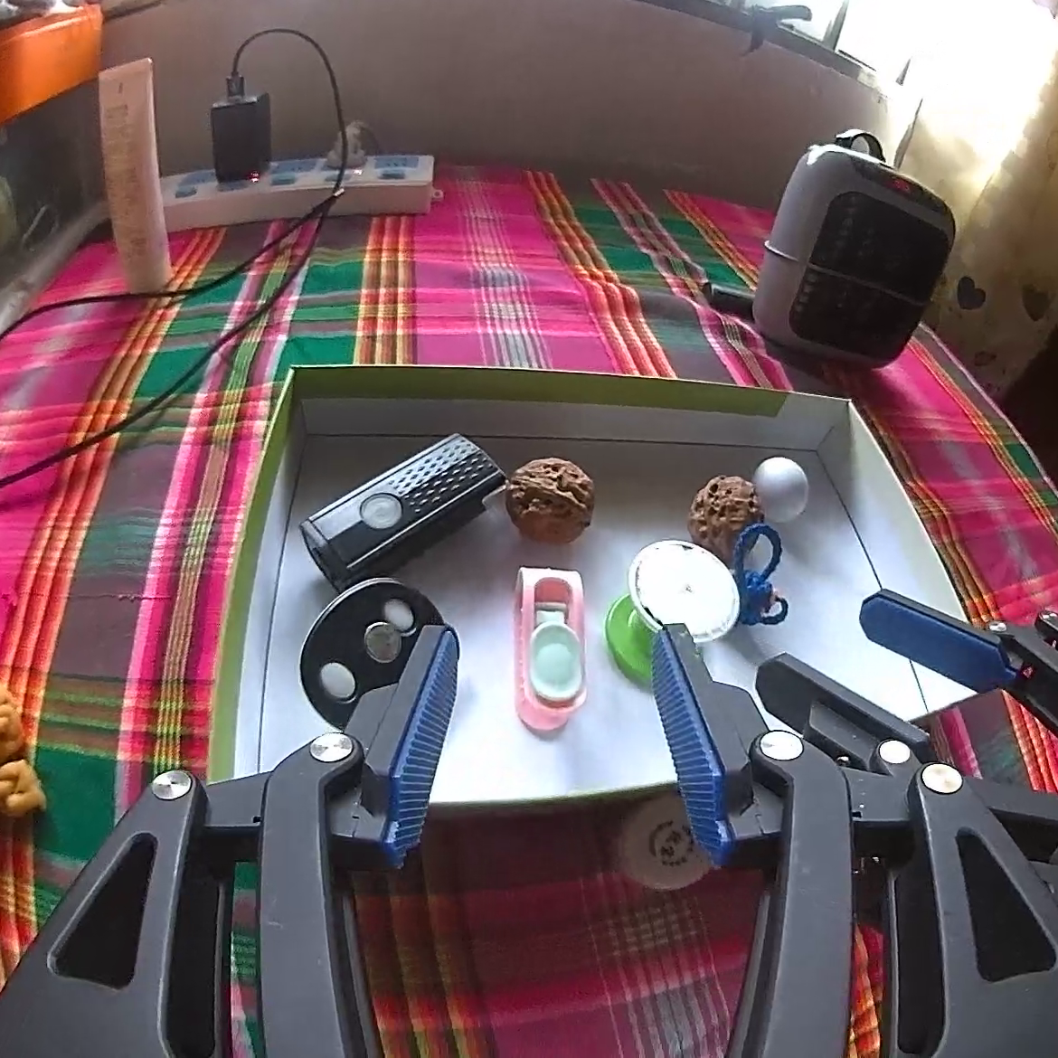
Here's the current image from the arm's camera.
(1) Which side of the photo, top or bottom, should a crop start from so that the black remote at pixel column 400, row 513 disappears before the power strip?
Solution: bottom
(2) If this scene were split into depth-ordered layers for compositing, would the layer for the power strip sit above the layer for the black remote?
Solution: no
(3) With +z pointing forward from the camera, does the black remote have the lesser z coordinate compared with the power strip?
Solution: yes
